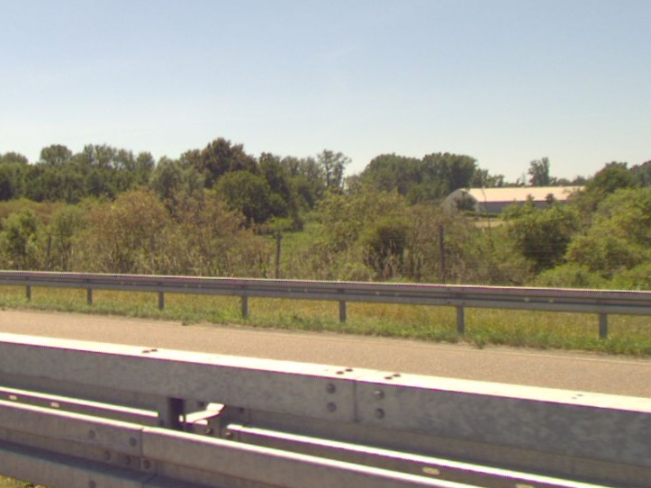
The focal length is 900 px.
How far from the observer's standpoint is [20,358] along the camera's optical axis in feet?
36.6

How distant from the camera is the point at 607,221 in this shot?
32.1 m

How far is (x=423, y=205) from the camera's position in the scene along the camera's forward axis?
3109cm

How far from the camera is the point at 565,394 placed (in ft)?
29.3

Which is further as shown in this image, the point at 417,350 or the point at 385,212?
the point at 385,212

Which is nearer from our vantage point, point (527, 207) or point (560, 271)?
point (560, 271)

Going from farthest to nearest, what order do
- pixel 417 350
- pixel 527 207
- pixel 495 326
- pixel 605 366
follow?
1. pixel 527 207
2. pixel 495 326
3. pixel 417 350
4. pixel 605 366

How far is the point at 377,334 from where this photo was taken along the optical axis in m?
13.9

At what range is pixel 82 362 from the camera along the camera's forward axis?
422 inches

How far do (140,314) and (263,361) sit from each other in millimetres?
6280

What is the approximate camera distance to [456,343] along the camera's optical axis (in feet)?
43.1

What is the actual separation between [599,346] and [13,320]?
1057 centimetres

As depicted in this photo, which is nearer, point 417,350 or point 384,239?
point 417,350

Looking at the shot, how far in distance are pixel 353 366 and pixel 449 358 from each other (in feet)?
4.73

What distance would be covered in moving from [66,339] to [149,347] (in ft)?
5.79

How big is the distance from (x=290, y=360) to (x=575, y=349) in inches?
149

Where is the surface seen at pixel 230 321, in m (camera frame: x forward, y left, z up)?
(15.56, 1.67, -1.32)

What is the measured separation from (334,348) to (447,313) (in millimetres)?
4056

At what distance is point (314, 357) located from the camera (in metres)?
11.6

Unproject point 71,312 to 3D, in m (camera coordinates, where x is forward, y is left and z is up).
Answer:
(17.44, 5.07, -1.36)

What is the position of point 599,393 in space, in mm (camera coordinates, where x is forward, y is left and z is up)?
(9037, -2514, -1364)

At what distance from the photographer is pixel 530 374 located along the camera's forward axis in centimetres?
1031

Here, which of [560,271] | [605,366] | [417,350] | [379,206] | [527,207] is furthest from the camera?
[527,207]
